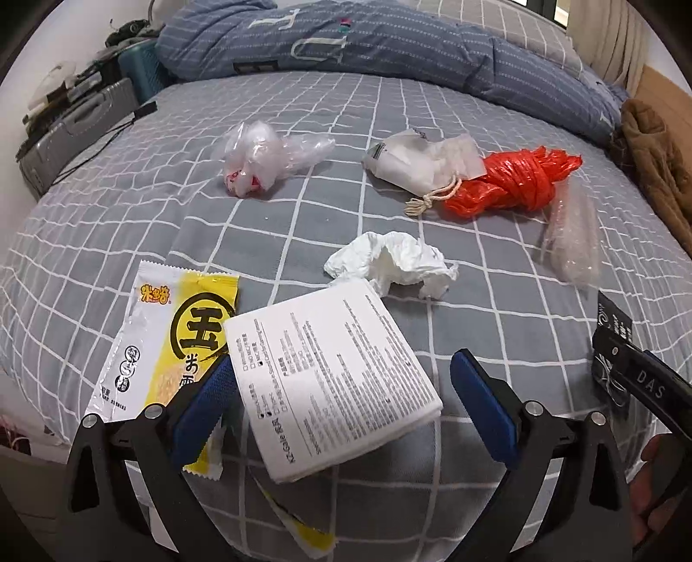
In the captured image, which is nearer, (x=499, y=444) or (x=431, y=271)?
(x=499, y=444)

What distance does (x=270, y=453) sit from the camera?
0.247ft

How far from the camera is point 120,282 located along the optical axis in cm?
15.5

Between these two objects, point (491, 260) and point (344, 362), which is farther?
point (491, 260)

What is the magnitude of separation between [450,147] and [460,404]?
202 mm

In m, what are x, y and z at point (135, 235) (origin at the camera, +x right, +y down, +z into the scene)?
(-0.186, -0.043, 0.182)

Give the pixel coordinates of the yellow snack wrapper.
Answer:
[173,328]

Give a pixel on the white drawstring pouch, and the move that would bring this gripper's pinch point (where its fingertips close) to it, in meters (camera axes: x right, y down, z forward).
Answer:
(419,160), offset (0.063, -0.138, 0.068)

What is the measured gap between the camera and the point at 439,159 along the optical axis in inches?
7.80

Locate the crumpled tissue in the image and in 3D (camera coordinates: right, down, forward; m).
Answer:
(394, 259), at (0.024, -0.012, 0.128)

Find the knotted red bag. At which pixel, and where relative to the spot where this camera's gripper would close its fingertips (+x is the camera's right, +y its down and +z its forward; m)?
(510, 182), offset (0.141, -0.121, 0.050)

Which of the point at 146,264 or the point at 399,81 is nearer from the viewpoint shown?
the point at 146,264

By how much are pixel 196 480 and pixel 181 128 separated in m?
0.486

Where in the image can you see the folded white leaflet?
[333, 385]

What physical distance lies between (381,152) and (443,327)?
0.496ft

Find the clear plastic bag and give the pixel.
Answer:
[268, 155]

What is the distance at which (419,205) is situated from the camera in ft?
0.644

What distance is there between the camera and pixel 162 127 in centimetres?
36.0

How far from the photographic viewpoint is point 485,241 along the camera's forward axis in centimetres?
19.4

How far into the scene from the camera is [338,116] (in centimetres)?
33.1

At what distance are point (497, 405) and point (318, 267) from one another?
13.2cm

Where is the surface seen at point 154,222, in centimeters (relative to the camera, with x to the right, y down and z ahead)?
(-17.0, -5.6, 19.1)

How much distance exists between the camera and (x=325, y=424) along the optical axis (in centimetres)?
8.4
